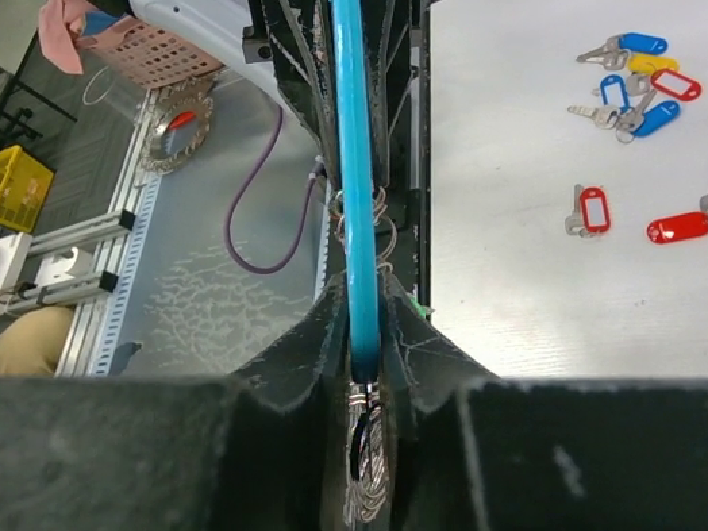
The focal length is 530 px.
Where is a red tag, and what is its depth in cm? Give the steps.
Position in the image: (666, 80)
Opposite edges: (653, 74), (699, 95)
Size in pixels = √((699 - 653)² + (95 - 74)²) = 51 px
Actual size ≈ 4.6 cm
Depth = focal length · actual size / size in pixels = 530 · 4.6 / 51 = 47.8 cm
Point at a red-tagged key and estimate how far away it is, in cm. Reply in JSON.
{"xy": [691, 224], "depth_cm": 43.8}
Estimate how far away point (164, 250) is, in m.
0.778
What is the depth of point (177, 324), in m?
0.692
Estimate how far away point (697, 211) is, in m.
0.441
